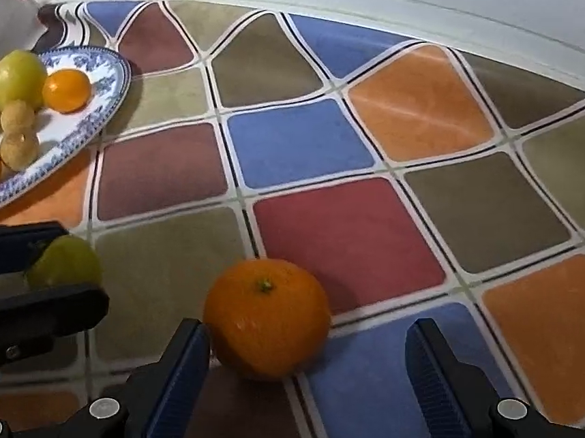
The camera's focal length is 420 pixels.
The breadth of the orange is about 4.1 centimetres.
The 3D distance between the colourful tablecloth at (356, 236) and the plate at (110, 84) comes to 20.6 centimetres.
